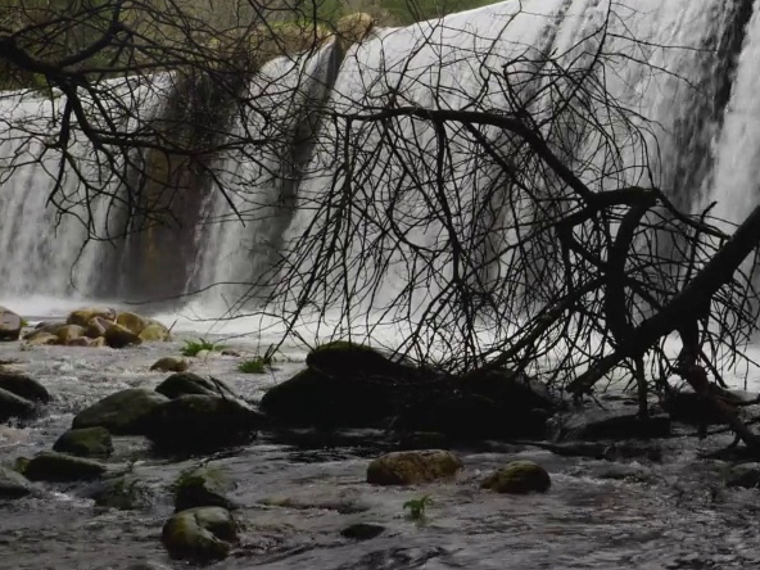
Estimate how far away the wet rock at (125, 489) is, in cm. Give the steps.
Edge pixels: (90, 493), (153, 493)
Actual size ≈ 28.9 cm
Size in pixels = 153 - 90 = 63 px
Focal length ≈ 1150 px
Distance from the camera = focal length · actual size / size in pixels = 1150 · 28.9 / 63 = 527.5 cm
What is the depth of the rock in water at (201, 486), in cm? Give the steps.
Edge pixels: (173, 489), (233, 489)
Actual size ≈ 27.1 cm
Size in pixels = 233 - 173 = 60 px
Distance from the camera = focal length · actual size / size in pixels = 1150 · 27.1 / 60 = 519.4 cm
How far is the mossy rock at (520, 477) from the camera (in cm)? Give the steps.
Edge pixels: (482, 481), (551, 481)
Actual size ≈ 32.7 cm
Size in pixels = 551 - 482 = 69 px
Distance from the camera = focal length · actual size / size in pixels = 1150 · 32.7 / 69 = 545.0 cm
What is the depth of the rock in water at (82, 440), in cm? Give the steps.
Edge pixels: (52, 447), (113, 447)
Actual size ≈ 33.2 cm
Size in pixels = 113 - 52 = 61 px
Distance from the camera = focal length · actual size / size in pixels = 1150 · 33.2 / 61 = 625.9 cm
